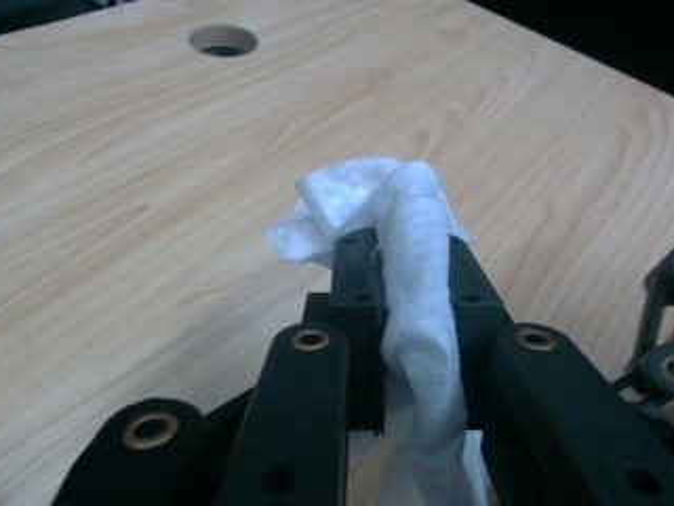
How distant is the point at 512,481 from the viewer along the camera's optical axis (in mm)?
68

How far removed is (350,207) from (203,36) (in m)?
0.310

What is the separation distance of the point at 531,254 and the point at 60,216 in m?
0.237

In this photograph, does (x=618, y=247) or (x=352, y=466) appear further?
(x=618, y=247)

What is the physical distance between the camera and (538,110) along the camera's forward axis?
335 millimetres

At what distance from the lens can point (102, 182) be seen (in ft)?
0.777

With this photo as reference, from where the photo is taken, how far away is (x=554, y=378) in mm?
60

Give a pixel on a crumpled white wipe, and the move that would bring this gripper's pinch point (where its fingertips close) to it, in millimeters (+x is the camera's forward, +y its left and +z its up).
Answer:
(403, 232), offset (-26, 2, 6)

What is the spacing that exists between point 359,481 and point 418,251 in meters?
0.113

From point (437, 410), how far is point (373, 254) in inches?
1.30

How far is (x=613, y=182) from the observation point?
291 millimetres

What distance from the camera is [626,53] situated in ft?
1.533

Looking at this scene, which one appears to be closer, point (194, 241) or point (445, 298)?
point (445, 298)

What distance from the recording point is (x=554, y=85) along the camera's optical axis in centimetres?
36.3

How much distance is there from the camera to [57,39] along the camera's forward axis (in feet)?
1.036

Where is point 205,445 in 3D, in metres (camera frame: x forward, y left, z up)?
(0.059, 0.017, -0.025)

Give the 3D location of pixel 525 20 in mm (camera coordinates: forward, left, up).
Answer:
(492, -207, 256)

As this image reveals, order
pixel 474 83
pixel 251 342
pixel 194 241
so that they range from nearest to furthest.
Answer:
pixel 251 342 < pixel 194 241 < pixel 474 83
